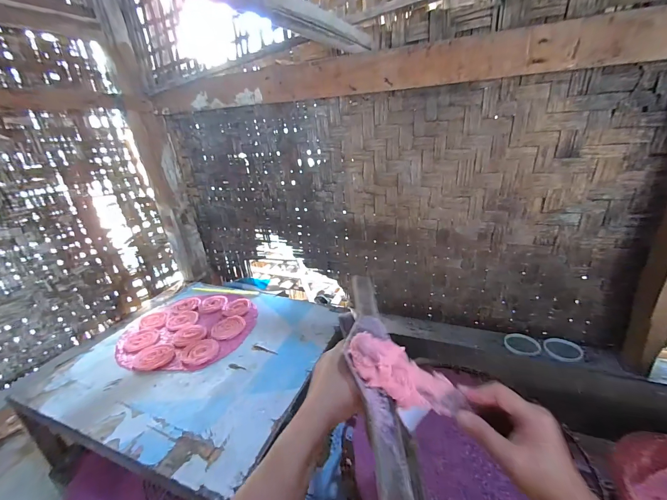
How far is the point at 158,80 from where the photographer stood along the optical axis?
971 mm

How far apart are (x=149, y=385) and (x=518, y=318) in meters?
0.989

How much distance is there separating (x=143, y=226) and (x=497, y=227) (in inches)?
47.96

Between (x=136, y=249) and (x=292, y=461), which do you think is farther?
(x=136, y=249)

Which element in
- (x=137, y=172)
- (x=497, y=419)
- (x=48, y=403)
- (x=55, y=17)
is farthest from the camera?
(x=137, y=172)

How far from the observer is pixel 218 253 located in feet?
4.266

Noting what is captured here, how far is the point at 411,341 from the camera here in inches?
32.50

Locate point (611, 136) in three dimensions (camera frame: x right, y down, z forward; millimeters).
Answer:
(592, -243, 637)

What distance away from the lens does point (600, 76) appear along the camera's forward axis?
24.13 inches

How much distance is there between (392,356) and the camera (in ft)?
1.031

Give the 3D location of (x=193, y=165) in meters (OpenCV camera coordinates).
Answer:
(-0.522, -0.317, 1.125)

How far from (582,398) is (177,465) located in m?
0.867

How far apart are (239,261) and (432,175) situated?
0.857 meters

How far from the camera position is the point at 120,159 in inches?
42.15

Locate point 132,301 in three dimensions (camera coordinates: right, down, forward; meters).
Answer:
(-0.750, 0.193, 1.124)

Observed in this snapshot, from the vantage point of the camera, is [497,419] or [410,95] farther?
[410,95]

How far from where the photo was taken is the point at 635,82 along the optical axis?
0.595m

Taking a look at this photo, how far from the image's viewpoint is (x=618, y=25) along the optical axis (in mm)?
547

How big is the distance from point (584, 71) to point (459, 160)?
0.933ft

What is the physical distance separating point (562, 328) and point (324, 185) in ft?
2.667

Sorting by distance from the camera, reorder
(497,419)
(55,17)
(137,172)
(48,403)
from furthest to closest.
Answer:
1. (137,172)
2. (55,17)
3. (48,403)
4. (497,419)

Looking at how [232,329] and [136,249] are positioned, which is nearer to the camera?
[232,329]

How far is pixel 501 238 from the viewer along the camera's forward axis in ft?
2.650
